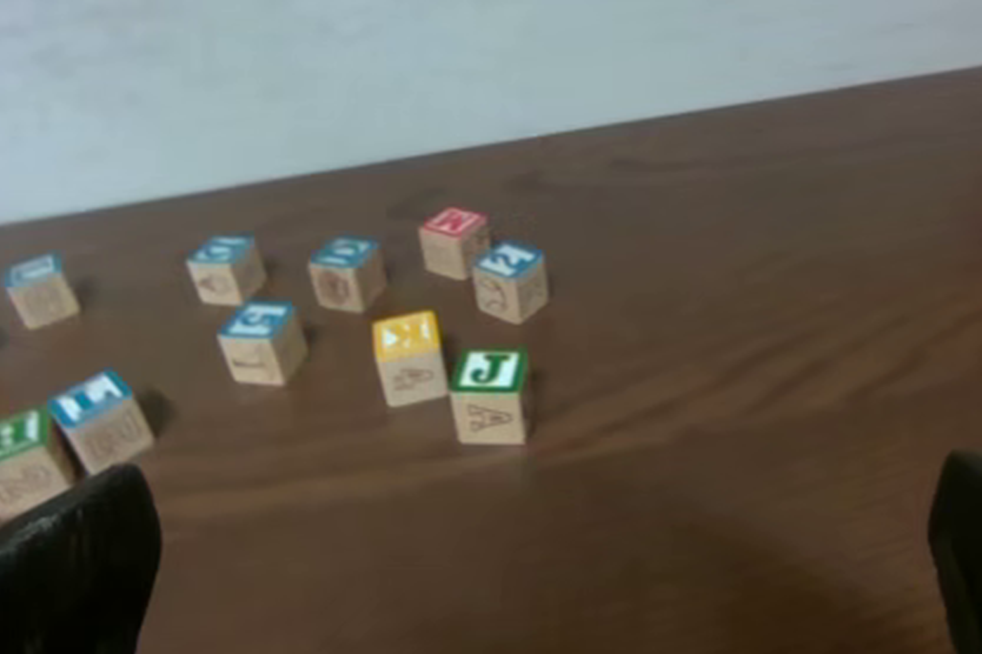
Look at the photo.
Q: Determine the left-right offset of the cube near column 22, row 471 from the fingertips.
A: left: 8.5 in
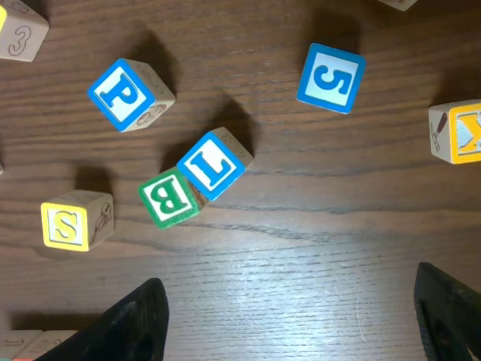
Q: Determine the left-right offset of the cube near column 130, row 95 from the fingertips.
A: left: 3.3 in
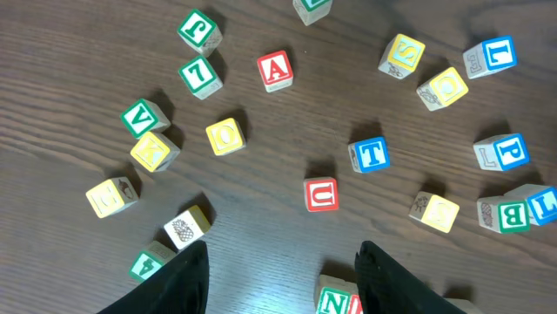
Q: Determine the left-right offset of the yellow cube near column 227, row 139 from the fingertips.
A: left: 2.0 in
